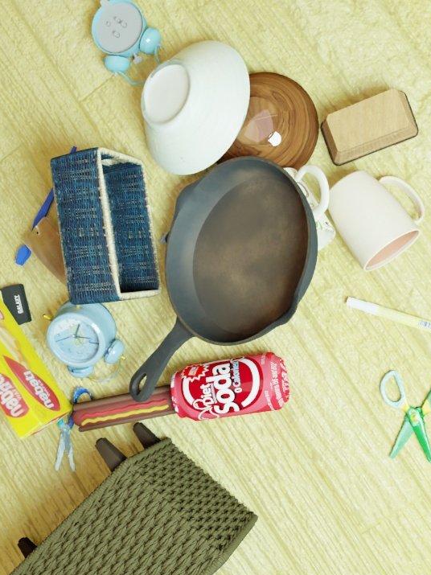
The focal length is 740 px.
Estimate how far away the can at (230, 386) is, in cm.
95.3
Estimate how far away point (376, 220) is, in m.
0.86
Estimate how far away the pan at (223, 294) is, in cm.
91.4
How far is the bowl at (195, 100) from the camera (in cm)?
92.8
